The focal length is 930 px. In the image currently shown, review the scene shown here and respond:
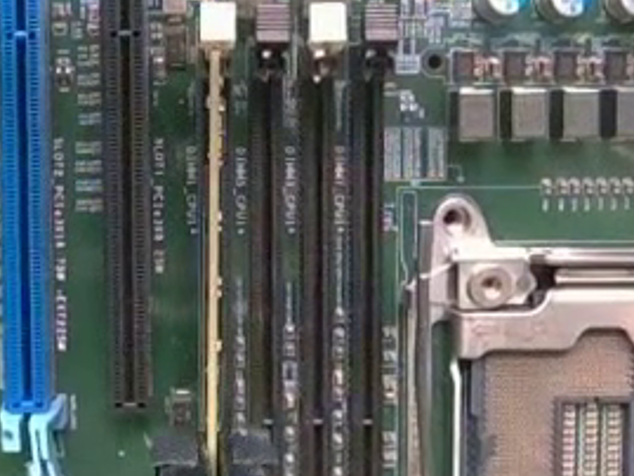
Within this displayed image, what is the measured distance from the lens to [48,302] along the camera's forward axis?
0.182 m

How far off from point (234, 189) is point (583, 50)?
7.5cm

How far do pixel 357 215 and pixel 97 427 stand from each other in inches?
2.72

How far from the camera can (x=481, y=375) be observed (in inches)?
7.86

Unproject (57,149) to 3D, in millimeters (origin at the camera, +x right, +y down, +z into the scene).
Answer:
(-53, -18, 183)

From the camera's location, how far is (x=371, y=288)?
195mm

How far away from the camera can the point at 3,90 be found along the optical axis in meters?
0.172

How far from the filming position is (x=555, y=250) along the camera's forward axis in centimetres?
19.7

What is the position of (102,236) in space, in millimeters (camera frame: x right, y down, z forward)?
(-44, 0, 188)

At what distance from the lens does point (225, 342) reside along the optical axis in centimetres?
19.2

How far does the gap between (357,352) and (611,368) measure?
0.169 ft

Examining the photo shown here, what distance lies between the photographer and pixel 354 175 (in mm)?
191

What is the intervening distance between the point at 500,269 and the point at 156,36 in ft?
0.271

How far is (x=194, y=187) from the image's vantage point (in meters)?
0.188

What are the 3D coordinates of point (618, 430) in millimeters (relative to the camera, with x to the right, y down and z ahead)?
(60, 38, 206)

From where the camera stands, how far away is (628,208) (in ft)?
0.662

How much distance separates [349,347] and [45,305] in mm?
62
